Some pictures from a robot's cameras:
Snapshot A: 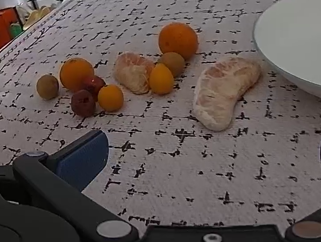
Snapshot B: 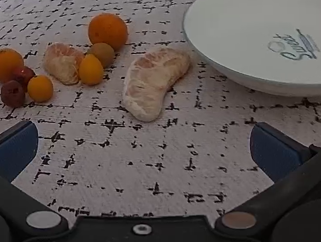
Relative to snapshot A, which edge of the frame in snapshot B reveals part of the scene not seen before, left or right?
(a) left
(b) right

b

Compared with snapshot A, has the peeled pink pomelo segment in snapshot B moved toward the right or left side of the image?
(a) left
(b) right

a

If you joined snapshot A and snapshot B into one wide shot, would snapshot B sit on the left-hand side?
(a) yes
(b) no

b

